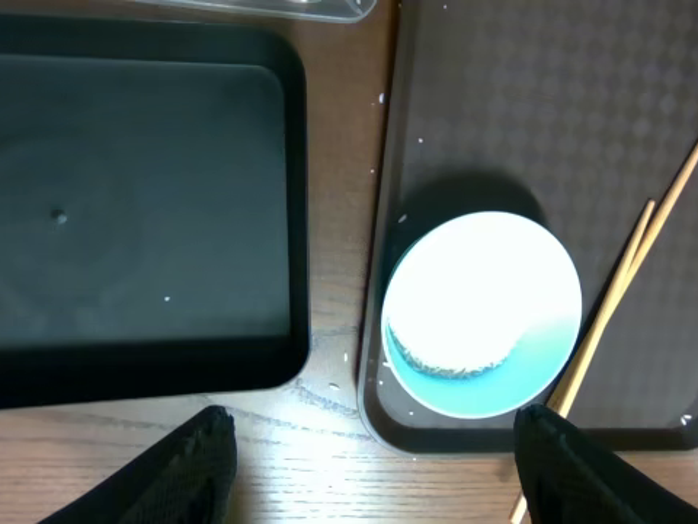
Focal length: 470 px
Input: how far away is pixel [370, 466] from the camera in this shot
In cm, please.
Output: 32.3 cm
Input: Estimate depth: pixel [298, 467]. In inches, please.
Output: 12.4 in
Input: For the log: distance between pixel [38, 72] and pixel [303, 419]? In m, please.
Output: 0.248 m
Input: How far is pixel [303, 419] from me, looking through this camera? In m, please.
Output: 0.310 m
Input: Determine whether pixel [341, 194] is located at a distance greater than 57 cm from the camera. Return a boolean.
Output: False
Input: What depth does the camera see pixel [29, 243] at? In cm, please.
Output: 26.6 cm
